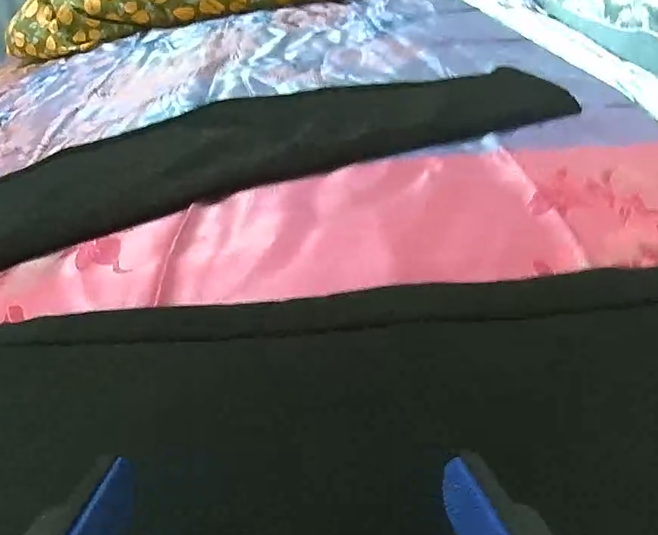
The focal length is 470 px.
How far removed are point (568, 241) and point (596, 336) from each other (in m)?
0.069

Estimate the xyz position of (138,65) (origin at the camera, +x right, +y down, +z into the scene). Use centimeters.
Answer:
(-28.2, -32.2, 63.8)

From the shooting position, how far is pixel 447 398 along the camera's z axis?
6.39 inches

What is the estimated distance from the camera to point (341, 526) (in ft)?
0.427

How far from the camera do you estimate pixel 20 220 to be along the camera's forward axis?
277 millimetres

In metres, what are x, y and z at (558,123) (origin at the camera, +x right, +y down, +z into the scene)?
(0.194, -0.126, 0.352)

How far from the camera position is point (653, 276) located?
19.7 centimetres

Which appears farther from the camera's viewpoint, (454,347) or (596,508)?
(454,347)

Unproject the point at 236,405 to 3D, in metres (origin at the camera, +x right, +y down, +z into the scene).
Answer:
(-0.034, 0.051, 0.167)

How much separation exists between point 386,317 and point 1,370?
7.26 inches

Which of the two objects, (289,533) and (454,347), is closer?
(289,533)

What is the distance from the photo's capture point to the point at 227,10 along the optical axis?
2.690ft

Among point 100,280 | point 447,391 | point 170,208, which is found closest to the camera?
point 447,391

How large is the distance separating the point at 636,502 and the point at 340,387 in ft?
0.390

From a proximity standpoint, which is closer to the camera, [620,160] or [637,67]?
[620,160]

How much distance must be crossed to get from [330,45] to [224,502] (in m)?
0.580

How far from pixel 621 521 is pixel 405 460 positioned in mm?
81

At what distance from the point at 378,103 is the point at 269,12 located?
568 millimetres

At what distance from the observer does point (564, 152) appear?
31.2 cm

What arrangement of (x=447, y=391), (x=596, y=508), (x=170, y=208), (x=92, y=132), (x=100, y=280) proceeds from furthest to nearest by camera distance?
(x=92, y=132) → (x=170, y=208) → (x=100, y=280) → (x=447, y=391) → (x=596, y=508)

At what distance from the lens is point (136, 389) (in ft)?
0.570

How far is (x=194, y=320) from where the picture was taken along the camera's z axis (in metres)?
0.202

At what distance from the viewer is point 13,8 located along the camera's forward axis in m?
1.773
